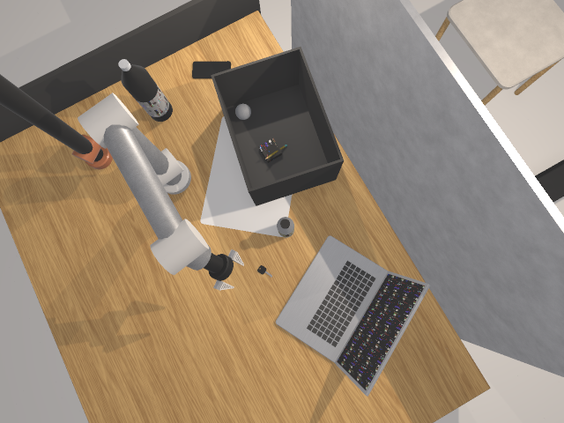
| the phone at (208, 69) range from camera | 1.4 m |
| the spot at (207, 164) range from camera | 1.4 m |
| the bottle at (285, 226) range from camera | 1.2 m |
| the box at (270, 150) range from camera | 1.3 m |
| the spot at (380, 363) range from camera | 1.0 m |
| the spot at (384, 322) range from camera | 1.1 m |
| Euclidean distance the phone at (208, 69) to the bottle at (285, 226) | 0.7 m |
| depth at the spot at (12, 73) | 2.1 m |
